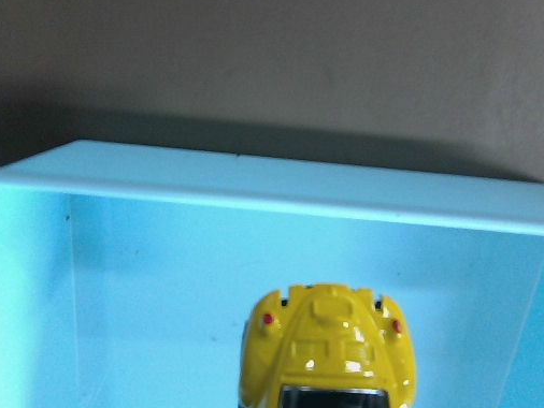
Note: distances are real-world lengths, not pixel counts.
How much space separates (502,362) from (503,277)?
0.068 metres

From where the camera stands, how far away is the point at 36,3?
0.870 ft

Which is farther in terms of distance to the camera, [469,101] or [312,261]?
[312,261]

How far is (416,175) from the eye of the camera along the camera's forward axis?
0.953 ft

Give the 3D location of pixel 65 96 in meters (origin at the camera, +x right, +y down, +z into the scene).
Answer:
(-0.117, -0.061, 0.281)

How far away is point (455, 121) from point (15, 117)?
0.832ft

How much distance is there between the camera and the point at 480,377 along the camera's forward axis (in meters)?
0.354

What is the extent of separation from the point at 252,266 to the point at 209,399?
0.110 m

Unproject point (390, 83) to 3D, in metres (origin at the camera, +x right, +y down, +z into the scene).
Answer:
(0.067, -0.069, 0.284)

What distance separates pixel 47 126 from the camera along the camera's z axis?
0.286 m

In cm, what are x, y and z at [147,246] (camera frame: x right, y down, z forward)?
(-7.8, 2.7, 31.2)

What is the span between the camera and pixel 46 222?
0.277 meters

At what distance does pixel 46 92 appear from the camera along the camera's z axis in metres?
0.280

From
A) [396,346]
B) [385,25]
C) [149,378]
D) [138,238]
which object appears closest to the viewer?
[396,346]

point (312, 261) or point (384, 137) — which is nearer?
point (384, 137)

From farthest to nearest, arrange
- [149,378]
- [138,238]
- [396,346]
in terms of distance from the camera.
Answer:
[149,378] > [138,238] > [396,346]

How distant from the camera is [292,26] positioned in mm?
272

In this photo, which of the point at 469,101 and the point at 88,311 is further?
the point at 88,311

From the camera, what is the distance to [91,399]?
1.150ft

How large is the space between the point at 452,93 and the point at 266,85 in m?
0.107

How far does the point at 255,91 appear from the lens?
0.927 ft

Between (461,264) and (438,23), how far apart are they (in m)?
0.151

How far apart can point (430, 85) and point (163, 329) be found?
0.228 metres
